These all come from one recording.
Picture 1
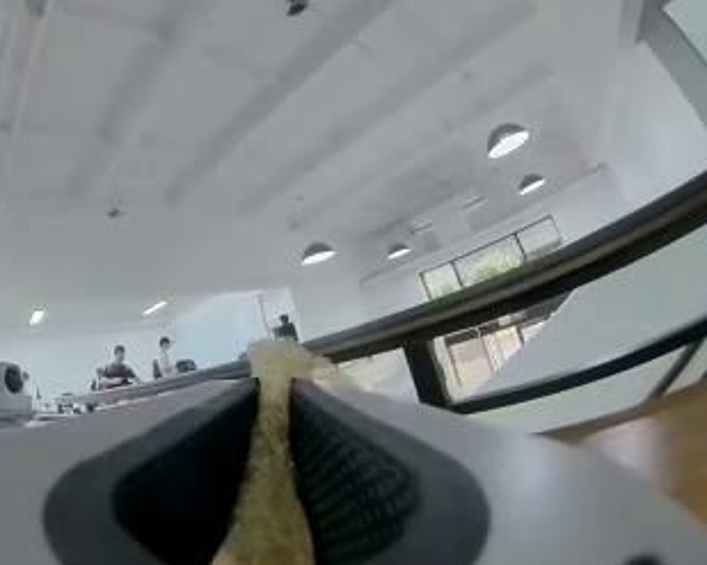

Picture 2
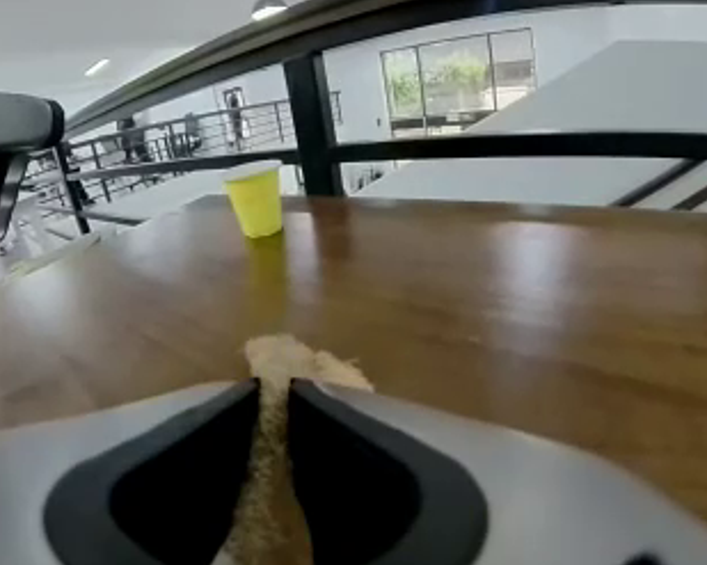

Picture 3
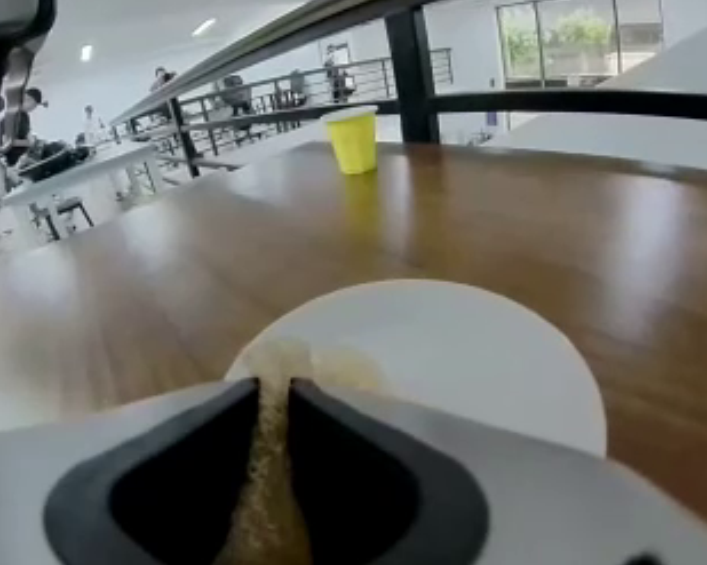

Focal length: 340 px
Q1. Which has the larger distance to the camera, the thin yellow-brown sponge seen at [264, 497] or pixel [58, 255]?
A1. pixel [58, 255]

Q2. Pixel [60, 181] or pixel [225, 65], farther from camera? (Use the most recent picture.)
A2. pixel [60, 181]

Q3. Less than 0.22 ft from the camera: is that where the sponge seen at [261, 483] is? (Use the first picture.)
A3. no

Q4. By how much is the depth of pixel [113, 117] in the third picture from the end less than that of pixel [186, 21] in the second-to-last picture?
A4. 2.5 ft

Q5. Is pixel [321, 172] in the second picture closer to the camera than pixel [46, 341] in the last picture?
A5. no

